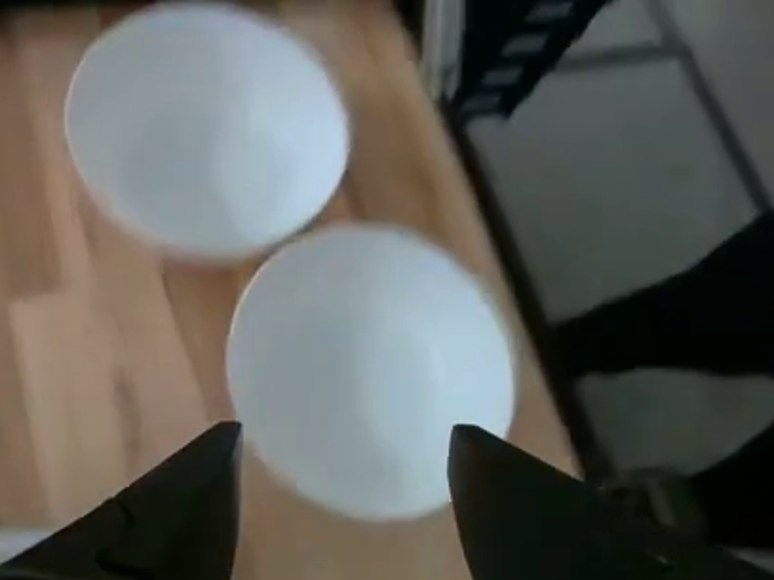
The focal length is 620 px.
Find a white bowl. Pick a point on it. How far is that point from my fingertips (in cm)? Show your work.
Where the fingertips would meet: pixel (357, 455), depth ≈ 11.0 cm
White bowl: pixel (206, 115), depth ≈ 38.0 cm
Forward = object depth − fingertip depth = 38.0 − 11.0 = 27.0 cm
Right of the fingertips ≈ -6.8 cm
Down from the fingertips ≈ -16.3 cm
Total distance = √(forward² + right² + down²) = √(27.0² + (-6.8)² + (-16.3)²) = 32.3 cm
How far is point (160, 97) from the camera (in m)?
0.365
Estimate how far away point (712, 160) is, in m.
1.725
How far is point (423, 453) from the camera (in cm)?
35.6
